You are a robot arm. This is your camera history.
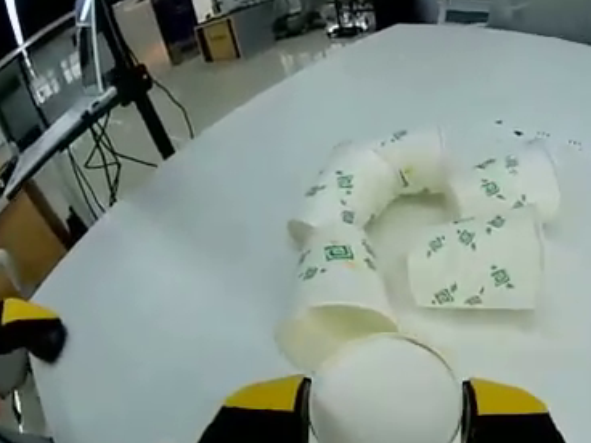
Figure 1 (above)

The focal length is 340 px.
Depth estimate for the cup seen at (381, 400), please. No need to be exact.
97 mm
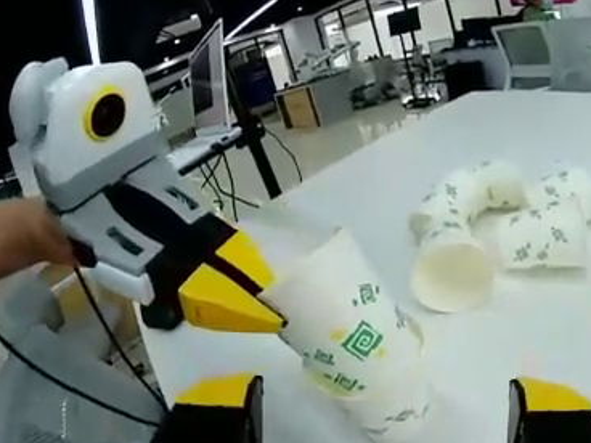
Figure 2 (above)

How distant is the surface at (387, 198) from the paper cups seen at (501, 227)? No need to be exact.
260 mm
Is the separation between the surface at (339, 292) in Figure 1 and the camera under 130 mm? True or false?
False
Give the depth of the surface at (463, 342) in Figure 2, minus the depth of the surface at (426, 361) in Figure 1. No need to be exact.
134 mm
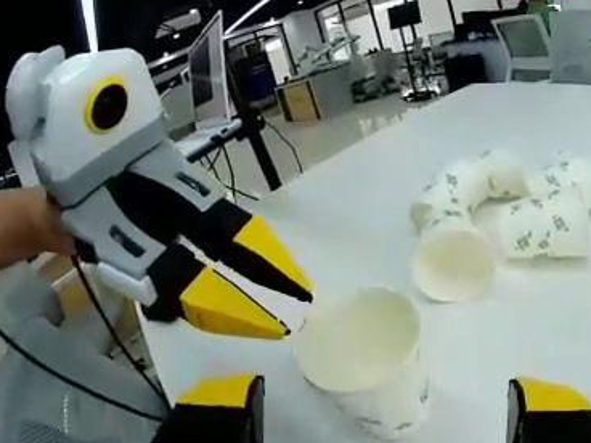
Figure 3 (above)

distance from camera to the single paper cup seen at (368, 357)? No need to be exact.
175 mm
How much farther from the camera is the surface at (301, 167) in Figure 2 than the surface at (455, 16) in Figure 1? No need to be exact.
1942 mm
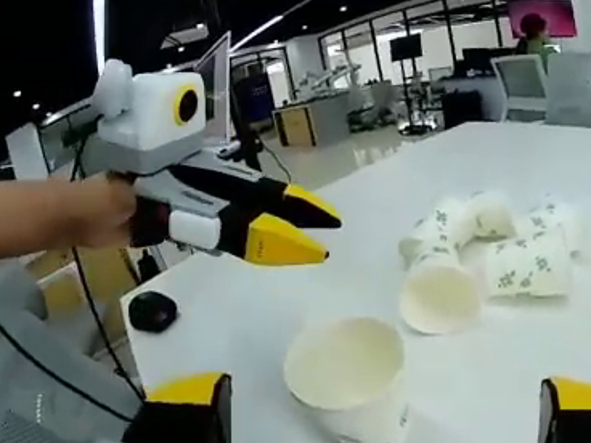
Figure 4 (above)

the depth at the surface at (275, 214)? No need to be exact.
250 mm
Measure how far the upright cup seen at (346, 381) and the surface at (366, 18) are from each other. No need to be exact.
6283 mm
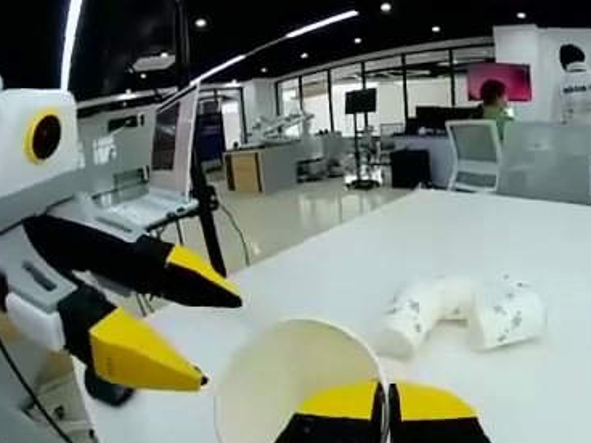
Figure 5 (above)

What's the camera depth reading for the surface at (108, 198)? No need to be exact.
5265 mm
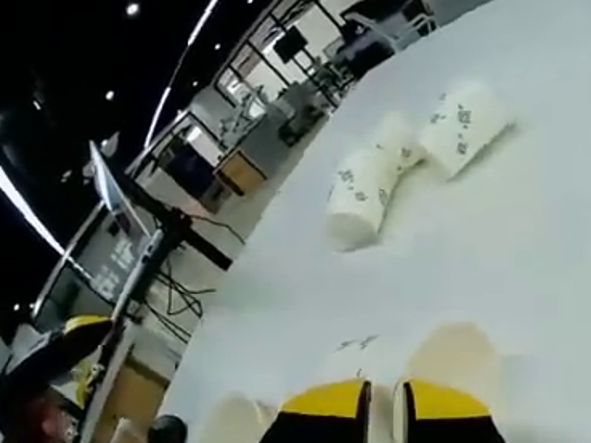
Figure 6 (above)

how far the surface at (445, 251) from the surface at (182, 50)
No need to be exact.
5548 mm
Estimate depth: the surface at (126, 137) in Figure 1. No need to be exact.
3617 mm
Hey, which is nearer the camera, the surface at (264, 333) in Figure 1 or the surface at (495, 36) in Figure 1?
The surface at (264, 333) in Figure 1
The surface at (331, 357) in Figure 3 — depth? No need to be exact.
179 mm
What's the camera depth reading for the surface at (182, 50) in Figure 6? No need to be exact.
4666 mm
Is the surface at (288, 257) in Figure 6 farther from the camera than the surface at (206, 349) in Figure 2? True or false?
True
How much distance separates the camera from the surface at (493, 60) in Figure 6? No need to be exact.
397 mm
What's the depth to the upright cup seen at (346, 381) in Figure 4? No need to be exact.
185 mm
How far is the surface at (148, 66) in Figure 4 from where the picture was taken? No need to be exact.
5432 mm
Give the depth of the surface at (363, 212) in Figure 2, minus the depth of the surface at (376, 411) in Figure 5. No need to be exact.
424 mm
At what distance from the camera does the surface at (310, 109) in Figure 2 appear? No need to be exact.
4938 mm
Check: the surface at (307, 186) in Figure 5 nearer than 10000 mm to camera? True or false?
True
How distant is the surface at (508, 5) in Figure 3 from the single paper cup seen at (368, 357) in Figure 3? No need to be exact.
5865 mm
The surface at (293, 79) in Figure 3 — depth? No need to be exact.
5022 mm
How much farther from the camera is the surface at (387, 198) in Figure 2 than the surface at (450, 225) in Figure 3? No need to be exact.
261 mm
